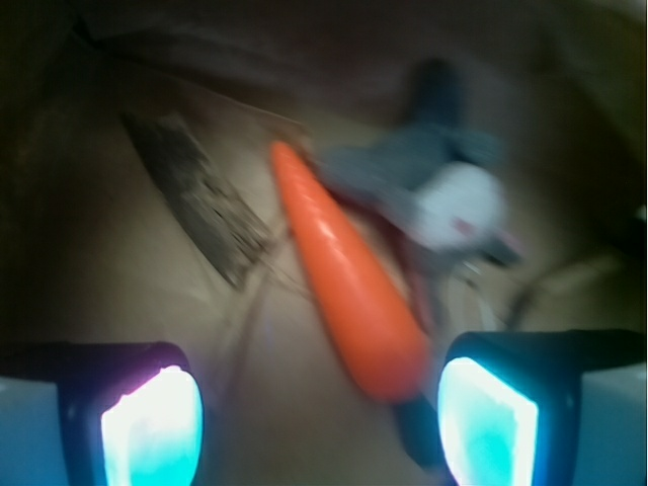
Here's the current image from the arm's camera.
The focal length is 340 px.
[request] Work out how far point (619, 48) is from the camera's viewpoint. In m, please.
[reply] That's 0.074 meters.
[request] Work out how far point (365, 317) is from the camera's viewpoint. In m, please.
[reply] That's 0.112 meters.
[request] Work out how far point (184, 66) is from the camera's viewpoint. In m, please.
[reply] That's 0.124 meters.
[request] Work out how far point (113, 65) is from the camera's viewpoint. In m, please.
[reply] That's 0.124 meters.
[request] Work out how far point (273, 262) is from the camera's viewpoint. In m, please.
[reply] That's 0.128 meters.
[request] Work out how far point (381, 174) is from the camera's viewpoint. In m, please.
[reply] That's 0.108 meters.
[request] What distance separates point (187, 189) from the camera (m)?
[reply] Looks like 0.120 meters.
[request] Give me the direct distance from point (113, 65) to point (184, 66). In m, please.
[reply] Estimated: 0.029 meters.
